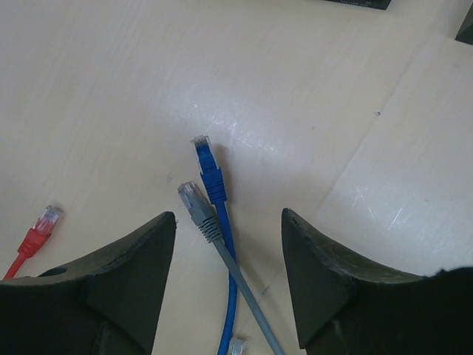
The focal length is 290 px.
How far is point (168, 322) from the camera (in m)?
0.211
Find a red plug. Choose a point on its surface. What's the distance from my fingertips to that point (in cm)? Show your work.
Where the fingertips would meet: pixel (227, 217), depth ≈ 14.9 cm
Red plug: pixel (38, 234), depth ≈ 22.1 cm
Ahead = object depth - fingertip depth = 22.1 - 14.9 = 7.2 cm
Right of the fingertips ≈ -14.7 cm
Down from the fingertips ≈ 2.3 cm
Total distance = √(ahead² + right² + down²) = √(7.2² + (-14.7)² + 2.3²) = 16.5 cm
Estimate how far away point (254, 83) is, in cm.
19.7
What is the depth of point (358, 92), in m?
0.185
